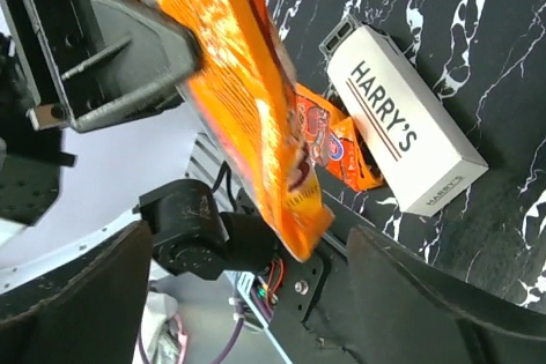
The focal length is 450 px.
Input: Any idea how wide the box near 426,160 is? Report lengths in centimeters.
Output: 5.9 cm
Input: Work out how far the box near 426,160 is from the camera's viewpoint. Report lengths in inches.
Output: 12.3 in
